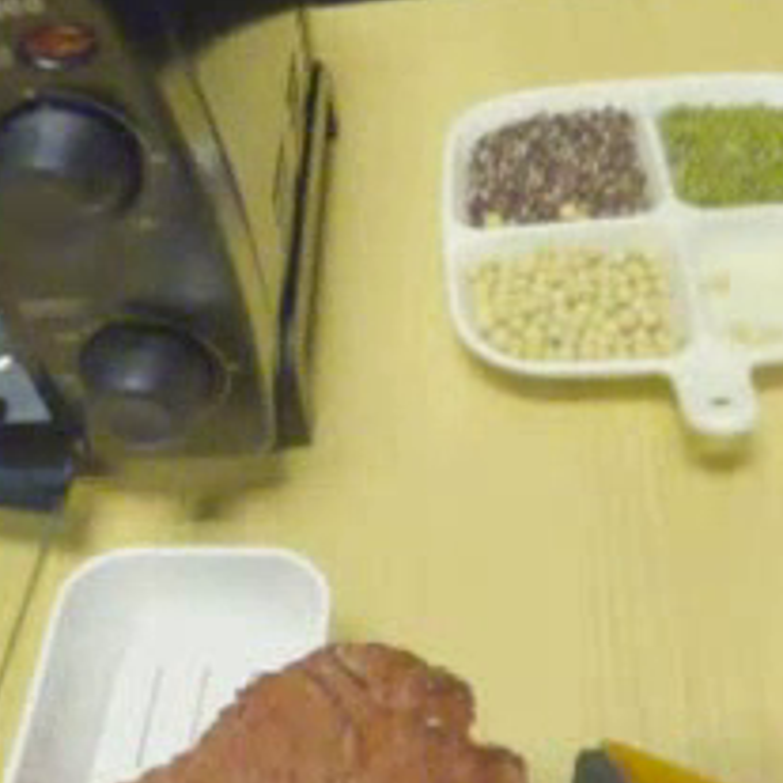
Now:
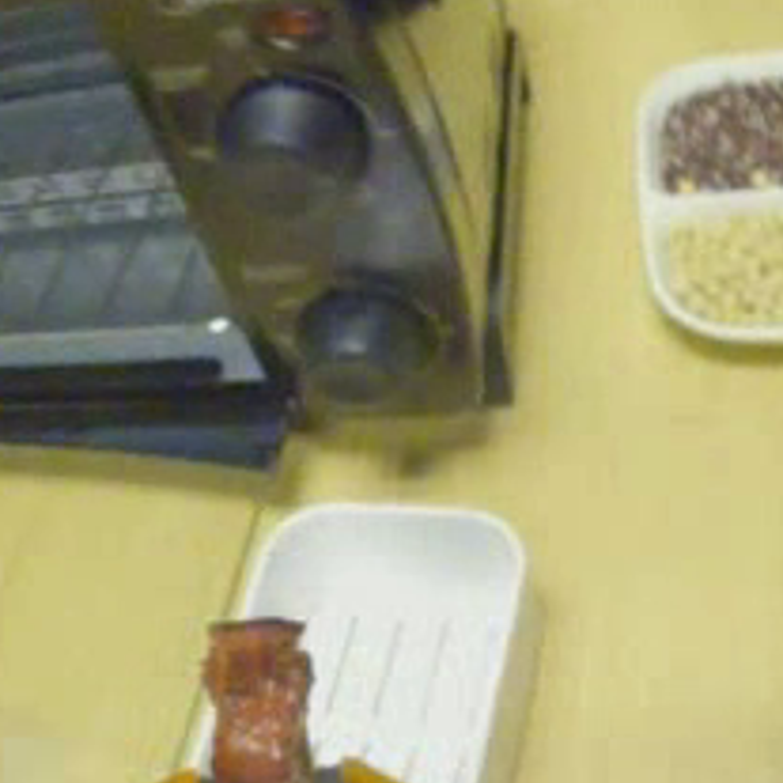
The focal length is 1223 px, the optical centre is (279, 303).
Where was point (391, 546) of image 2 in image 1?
[193, 589]
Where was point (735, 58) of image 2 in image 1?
[547, 90]
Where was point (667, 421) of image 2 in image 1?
[470, 458]
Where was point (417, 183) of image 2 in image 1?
[196, 213]
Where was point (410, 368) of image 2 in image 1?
[194, 406]
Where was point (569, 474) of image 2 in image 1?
[370, 513]
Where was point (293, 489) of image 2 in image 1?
[82, 533]
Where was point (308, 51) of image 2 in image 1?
[74, 70]
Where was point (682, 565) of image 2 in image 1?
[486, 607]
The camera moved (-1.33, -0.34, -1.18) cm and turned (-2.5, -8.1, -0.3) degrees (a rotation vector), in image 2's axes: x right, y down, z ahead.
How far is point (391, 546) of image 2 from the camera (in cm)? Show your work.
Same point in image 1: (193, 589)
Lens distortion: too large to triangulate
Estimated depth ≈ 31.1 cm
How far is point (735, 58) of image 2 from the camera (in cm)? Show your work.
Same point in image 1: (547, 90)
Lens distortion: too large to triangulate
Estimated depth ≈ 47.0 cm
